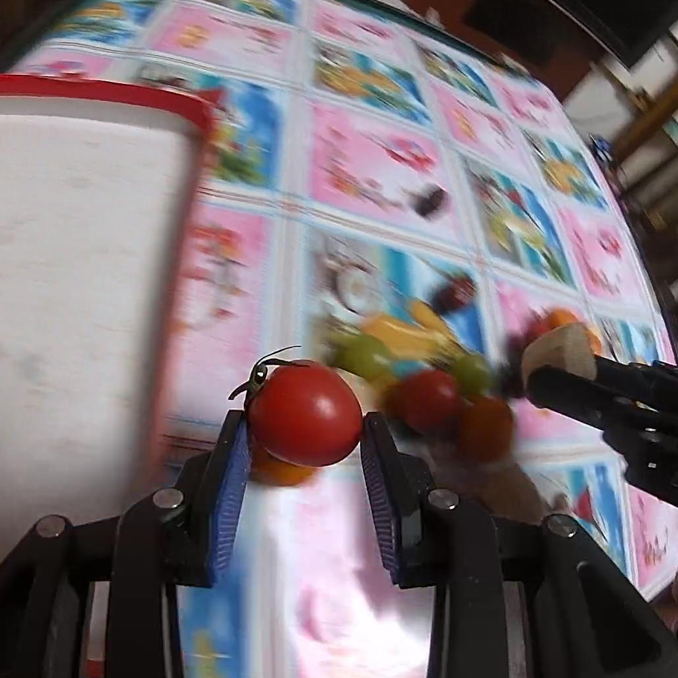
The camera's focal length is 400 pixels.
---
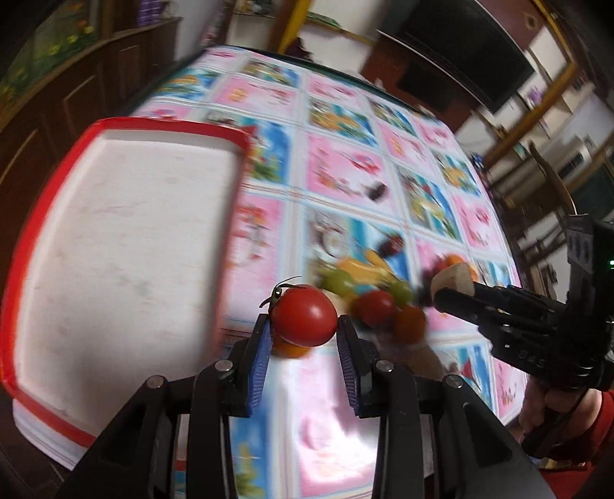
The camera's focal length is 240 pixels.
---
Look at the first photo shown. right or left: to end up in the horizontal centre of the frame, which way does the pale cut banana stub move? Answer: left
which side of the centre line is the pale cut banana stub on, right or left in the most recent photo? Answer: right
